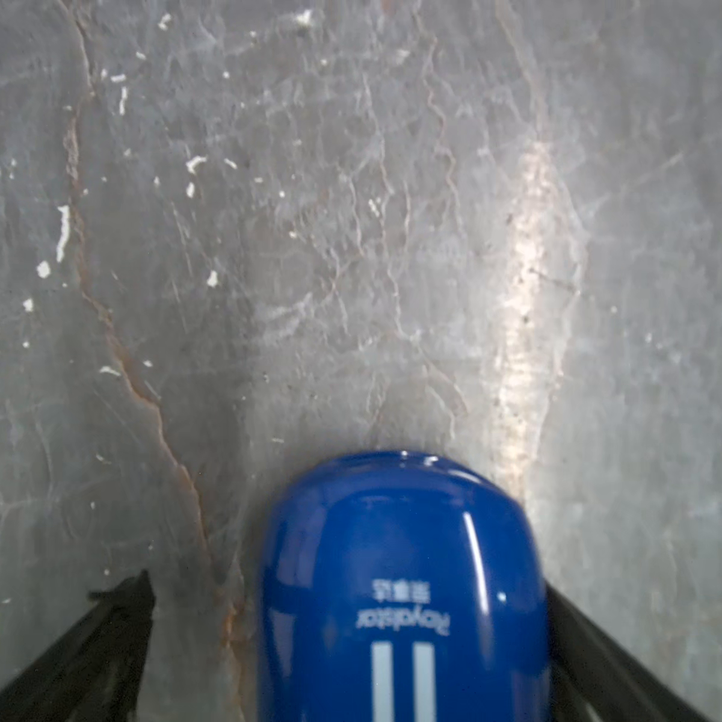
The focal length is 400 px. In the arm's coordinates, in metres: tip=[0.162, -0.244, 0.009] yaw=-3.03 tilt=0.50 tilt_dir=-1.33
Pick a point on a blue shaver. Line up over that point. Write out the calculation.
Blue shaver: at (401, 595)
Going straight down, the gripper lands at: (329, 593)
Offset right in the picture ~ 0.014 m
Offset up in the picture ~ 0.012 m
Picture right, in the arm's axes = (cos(yaw), sin(yaw)) = (cos(-3.03), sin(-3.03)) = (-0.994, -0.111)
Picture up, in the arm's axes = (-sin(yaw), cos(yaw)) = (0.111, -0.994)
Move = offset right * picture right + offset up * picture up = 0.014 * (-0.994, -0.111) + 0.012 * (0.111, -0.994) = (-0.013, -0.013) m
Goal = tip + move = (0.162, -0.244) + (-0.013, -0.013) = (0.149, -0.257) m
Distance to move = sqrt((-0.013)**2 + (-0.013)**2) = 0.018 m
Lined up before moving (within 0.02 m)? 0.018 < 0.02, so yes
